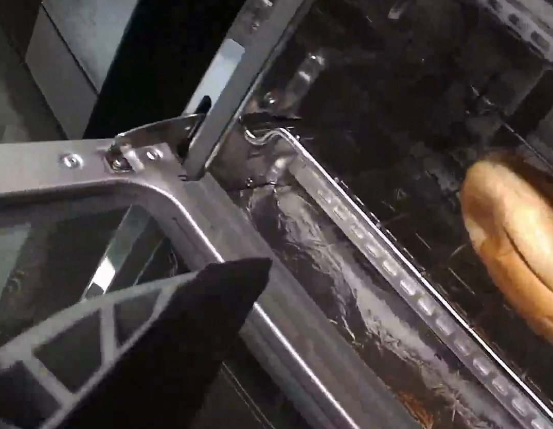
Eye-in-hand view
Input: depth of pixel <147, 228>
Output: 26.5 centimetres.
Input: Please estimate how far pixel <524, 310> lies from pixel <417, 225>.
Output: 11.6 centimetres.
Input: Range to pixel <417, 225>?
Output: 29.5 centimetres.
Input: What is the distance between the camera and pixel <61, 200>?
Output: 20.8 centimetres.
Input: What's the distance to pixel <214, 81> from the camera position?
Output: 23.8 centimetres.
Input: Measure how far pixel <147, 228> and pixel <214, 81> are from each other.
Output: 8.0 centimetres.
